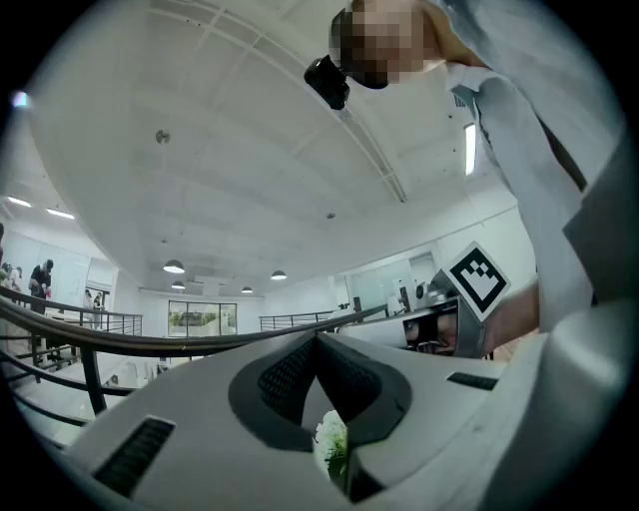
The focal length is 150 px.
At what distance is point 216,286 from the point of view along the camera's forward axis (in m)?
5.340

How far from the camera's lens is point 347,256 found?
177.68 inches

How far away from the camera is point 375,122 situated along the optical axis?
172.0cm

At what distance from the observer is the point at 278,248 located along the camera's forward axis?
5.436 meters

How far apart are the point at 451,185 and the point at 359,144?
275.9 centimetres

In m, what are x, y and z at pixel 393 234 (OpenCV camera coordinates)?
(1.929, -0.560, 3.732)

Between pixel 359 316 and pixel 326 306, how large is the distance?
3666 millimetres

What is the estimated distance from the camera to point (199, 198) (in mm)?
2718

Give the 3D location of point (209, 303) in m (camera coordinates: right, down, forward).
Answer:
(-4.972, 2.179, 5.653)

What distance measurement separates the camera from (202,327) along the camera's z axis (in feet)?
17.157

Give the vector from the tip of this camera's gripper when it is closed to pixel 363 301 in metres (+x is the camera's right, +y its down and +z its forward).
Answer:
(1.685, 1.788, 5.541)

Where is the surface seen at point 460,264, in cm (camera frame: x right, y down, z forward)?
(14.0, 1.0, 11.9)

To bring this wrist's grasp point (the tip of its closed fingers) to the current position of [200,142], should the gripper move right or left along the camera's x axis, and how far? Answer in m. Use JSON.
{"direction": "left", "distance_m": 1.945}

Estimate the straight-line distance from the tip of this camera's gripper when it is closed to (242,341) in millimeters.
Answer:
743

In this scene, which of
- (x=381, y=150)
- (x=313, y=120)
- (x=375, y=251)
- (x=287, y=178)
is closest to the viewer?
(x=313, y=120)

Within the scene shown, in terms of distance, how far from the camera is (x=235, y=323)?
5.811m

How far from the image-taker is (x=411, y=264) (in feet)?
16.815

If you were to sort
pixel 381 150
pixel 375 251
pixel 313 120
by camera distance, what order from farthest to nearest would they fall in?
1. pixel 375 251
2. pixel 381 150
3. pixel 313 120

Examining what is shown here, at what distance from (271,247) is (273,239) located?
0.493m

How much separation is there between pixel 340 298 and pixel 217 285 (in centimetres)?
501.2

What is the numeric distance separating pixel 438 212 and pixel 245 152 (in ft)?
14.149

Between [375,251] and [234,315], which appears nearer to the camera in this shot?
[375,251]

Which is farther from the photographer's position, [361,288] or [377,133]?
[361,288]

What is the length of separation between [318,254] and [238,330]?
477.0cm

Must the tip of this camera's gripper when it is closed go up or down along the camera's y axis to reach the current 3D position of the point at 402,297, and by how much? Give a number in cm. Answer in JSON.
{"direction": "down", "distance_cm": 99.8}

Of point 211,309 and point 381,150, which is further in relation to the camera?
point 211,309

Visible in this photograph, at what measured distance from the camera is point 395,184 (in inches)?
115.59
